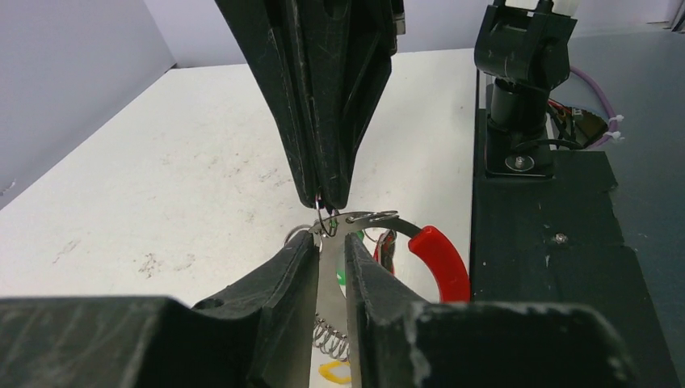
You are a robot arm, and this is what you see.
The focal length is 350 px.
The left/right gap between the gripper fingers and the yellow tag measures 8mm left.
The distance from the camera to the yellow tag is 284mm.
